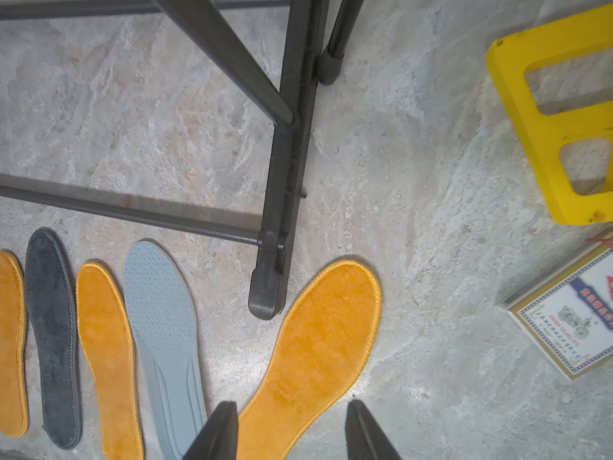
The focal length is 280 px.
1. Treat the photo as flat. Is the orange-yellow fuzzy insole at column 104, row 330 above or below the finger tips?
above
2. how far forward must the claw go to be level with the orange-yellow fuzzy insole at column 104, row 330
around 19.2 centimetres
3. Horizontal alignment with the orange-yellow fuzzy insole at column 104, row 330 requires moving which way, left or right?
left
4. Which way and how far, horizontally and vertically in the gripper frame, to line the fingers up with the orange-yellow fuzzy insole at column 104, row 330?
left 21.8 centimetres, down 13.5 centimetres
